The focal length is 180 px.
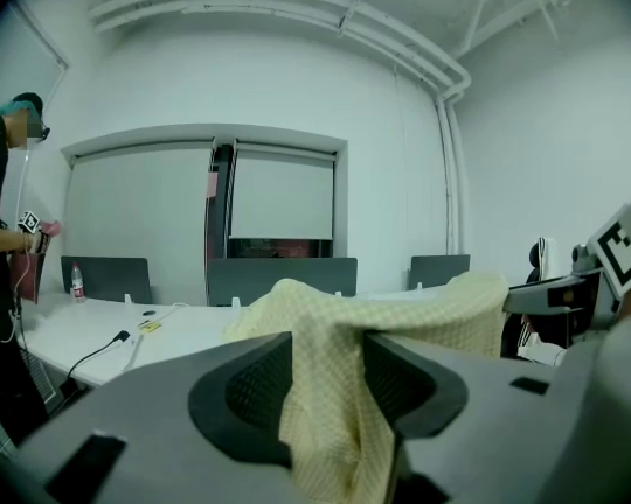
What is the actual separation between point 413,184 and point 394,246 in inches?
20.58

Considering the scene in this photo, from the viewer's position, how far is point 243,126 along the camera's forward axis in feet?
2.830

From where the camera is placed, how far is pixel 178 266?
0.926m

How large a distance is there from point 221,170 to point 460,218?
6.565ft

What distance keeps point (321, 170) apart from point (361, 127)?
421 mm

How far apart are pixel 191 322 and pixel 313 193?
3.350 ft

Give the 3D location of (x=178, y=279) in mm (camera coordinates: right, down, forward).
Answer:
(-829, 169, 928)

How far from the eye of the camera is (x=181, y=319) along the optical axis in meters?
0.658

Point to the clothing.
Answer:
(407, 306)

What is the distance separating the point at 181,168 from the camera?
35.06 inches

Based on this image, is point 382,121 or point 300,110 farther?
point 382,121

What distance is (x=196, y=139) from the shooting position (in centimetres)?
90.0

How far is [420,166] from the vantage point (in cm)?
120.5

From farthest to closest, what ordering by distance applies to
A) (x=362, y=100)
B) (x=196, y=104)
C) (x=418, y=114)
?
1. (x=418, y=114)
2. (x=362, y=100)
3. (x=196, y=104)

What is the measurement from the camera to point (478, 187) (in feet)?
3.965

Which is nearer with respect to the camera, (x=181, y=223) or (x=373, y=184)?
(x=181, y=223)

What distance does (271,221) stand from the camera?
3.651 feet

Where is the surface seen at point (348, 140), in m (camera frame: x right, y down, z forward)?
(0.209, -0.732, 1.021)
